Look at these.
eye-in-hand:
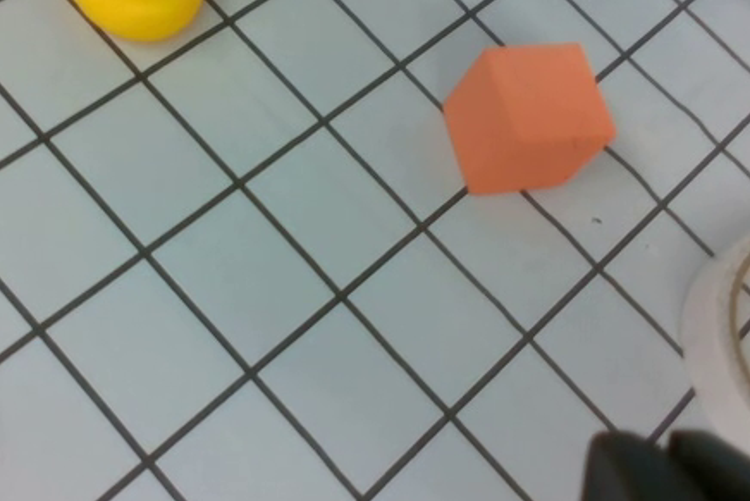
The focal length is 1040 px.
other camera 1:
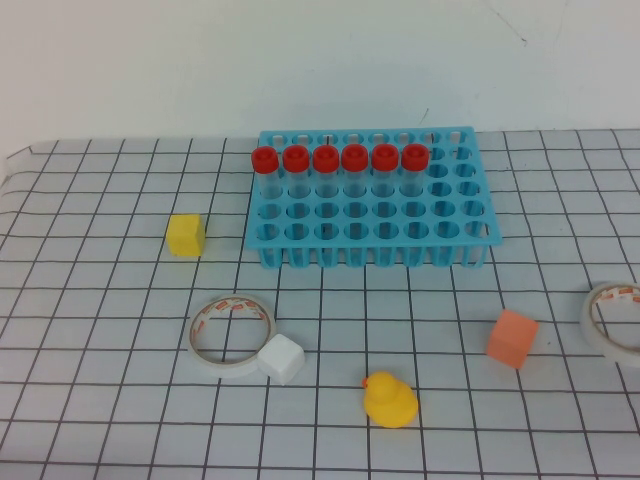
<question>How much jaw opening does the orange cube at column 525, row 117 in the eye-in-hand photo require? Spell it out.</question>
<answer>Two inches</answer>
